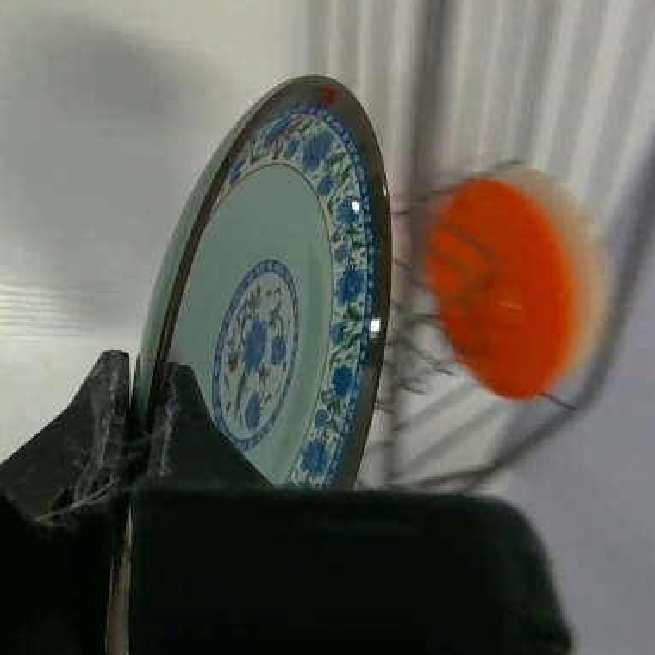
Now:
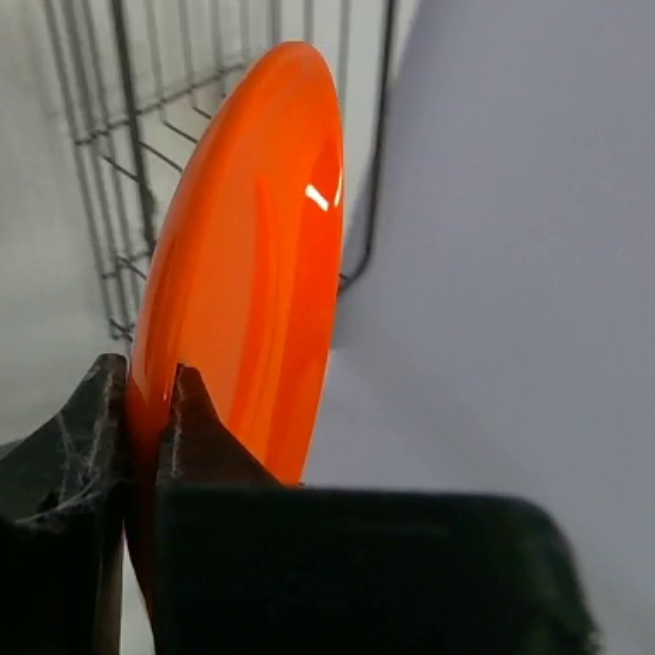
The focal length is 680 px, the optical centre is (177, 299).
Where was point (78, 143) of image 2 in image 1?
hidden
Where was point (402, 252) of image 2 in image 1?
[609, 379]
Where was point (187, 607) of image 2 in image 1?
on the gripper
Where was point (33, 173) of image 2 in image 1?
hidden
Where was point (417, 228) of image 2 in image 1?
[632, 356]
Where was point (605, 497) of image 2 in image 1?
out of view
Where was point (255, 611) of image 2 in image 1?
on the gripper
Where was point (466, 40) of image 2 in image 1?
out of view
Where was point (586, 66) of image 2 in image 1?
out of view
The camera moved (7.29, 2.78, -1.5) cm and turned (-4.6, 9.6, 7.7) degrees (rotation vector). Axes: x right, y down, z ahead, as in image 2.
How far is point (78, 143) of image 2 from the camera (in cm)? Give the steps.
Match in image 1: hidden, so can't triangulate
Depth by eye ~ 46.2 cm
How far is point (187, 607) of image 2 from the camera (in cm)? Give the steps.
Match in image 1: it moves with the camera, so can't triangulate
Depth by eye ~ 3.1 cm
